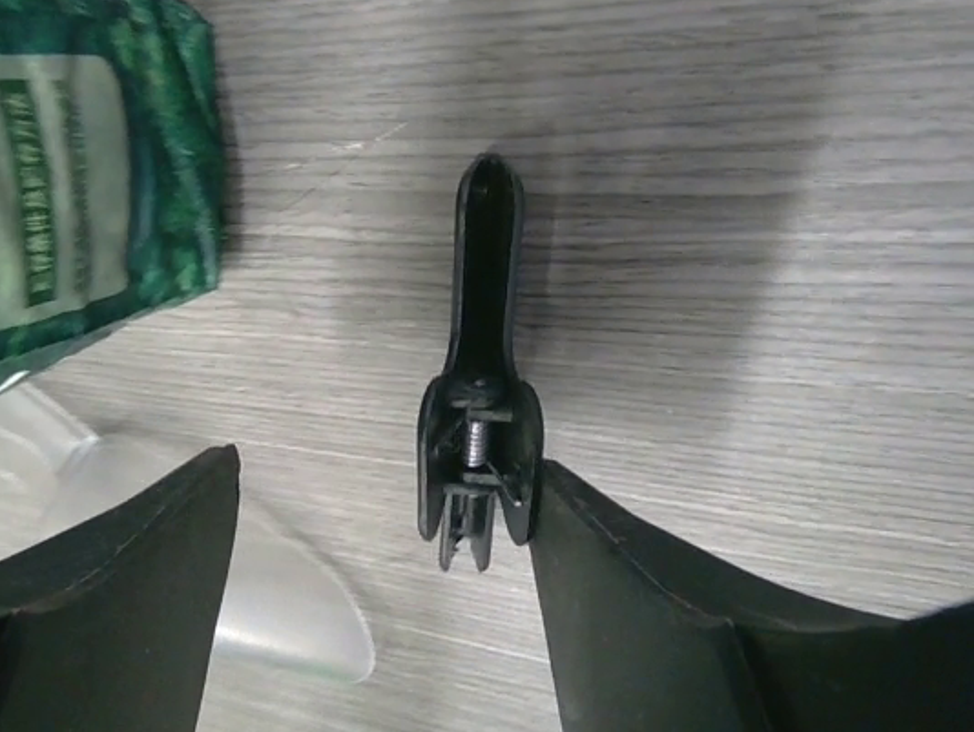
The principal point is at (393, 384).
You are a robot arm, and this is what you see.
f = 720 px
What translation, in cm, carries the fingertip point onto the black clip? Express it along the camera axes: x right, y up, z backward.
(2.1, 1.0, 0.4)

